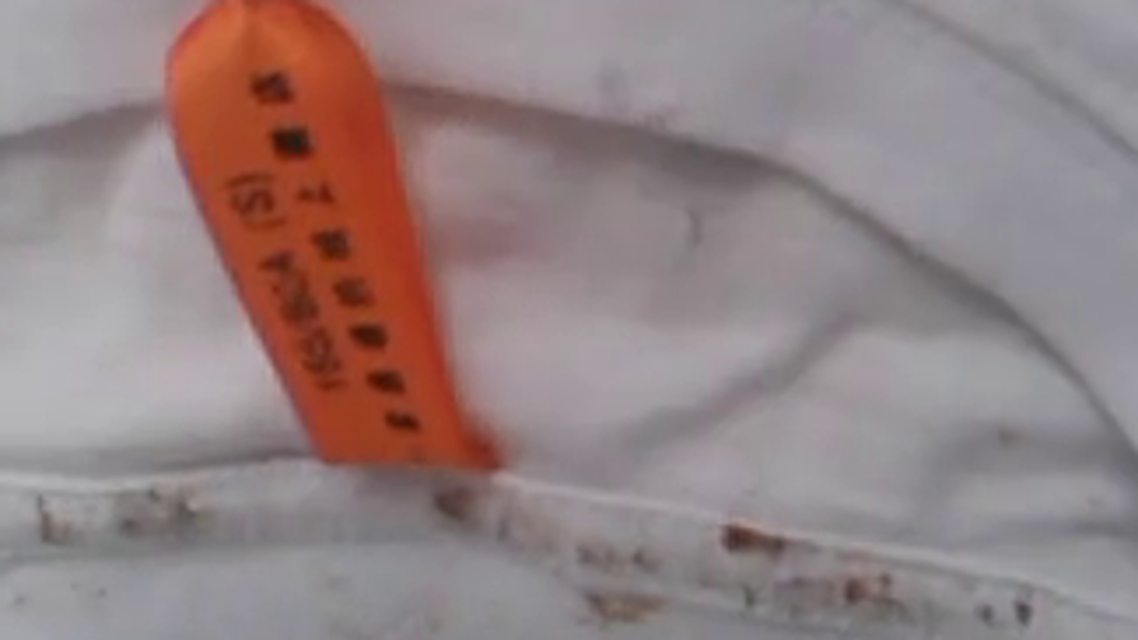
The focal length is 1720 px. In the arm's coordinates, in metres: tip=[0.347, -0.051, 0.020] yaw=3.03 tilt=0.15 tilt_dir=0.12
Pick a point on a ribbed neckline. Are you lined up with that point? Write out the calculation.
Ribbed neckline: pixel (576, 557)
Where the gripper would land: (609, 314)
Gap right in the image ≈ -0.002 m
Gap up in the image ≈ -0.024 m
Image right, in the arm's axes = (cos(yaw), sin(yaw)) = (cos(3.03), sin(3.03)) = (-0.994, 0.111)
Image up, in the arm's axes = (-sin(yaw), cos(yaw)) = (-0.111, -0.994)
Move = gap right · image right + gap up · image up = -0.002 · (-0.994, 0.111) + (-0.024) · (-0.111, -0.994) = (0.005, 0.024) m
New position = tip + move = (0.347, -0.051) + (0.005, 0.024) = (0.352, -0.027) m
Length of the move = √(0.005² + 0.024²) = 0.025 m
Lined up (within 0.02 m)? 0.025 ≥ 0.02, so no
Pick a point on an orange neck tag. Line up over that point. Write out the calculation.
Orange neck tag: pixel (323, 229)
Where the gripper would land: (609, 314)
Gap right in the image ≈ -0.022 m
Gap up in the image ≈ 0.015 m
Image right, in the arm's axes = (cos(yaw), sin(yaw)) = (cos(3.03), sin(3.03)) = (-0.994, 0.111)
Image up, in the arm's axes = (-sin(yaw), cos(yaw)) = (-0.111, -0.994)
Move = gap right · image right + gap up · image up = -0.022 · (-0.994, 0.111) + 0.015 · (-0.111, -0.994) = (0.020, -0.017) m
New position = tip + move = (0.347, -0.051) + (0.020, -0.017) = (0.367, -0.068) m
Length of the move = √(0.020² + (-0.017)²) = 0.026 m
Lined up before moving (within 0.02 m)? 0.026 ≥ 0.02, so no
